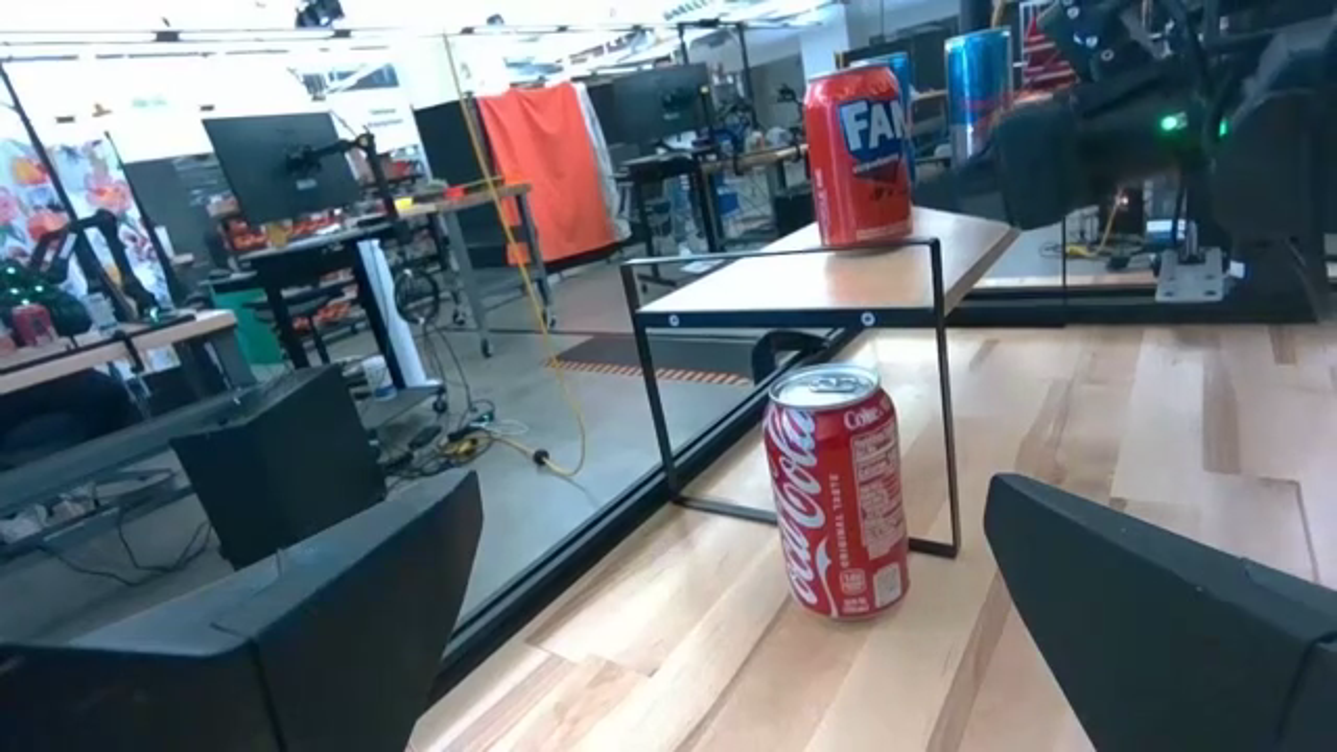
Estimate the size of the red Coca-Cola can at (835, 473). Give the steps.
Actual size: about 13.0 cm
Edges: (823, 363), (851, 619)
Apparent size = sqrt((851 - 823)^2 + (619 - 363)^2) = 258 px
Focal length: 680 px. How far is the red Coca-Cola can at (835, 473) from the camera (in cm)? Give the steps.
Depth = focal length * actual size / apparent size = 680 * 13.0 / 258 = 34.3 cm
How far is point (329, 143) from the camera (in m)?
3.008
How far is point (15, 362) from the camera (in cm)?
210.4
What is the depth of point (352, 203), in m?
3.140
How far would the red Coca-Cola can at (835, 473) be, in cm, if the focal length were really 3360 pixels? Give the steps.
Depth = focal length * actual size / apparent size = 3360 * 13.0 / 258 = 169.3 cm
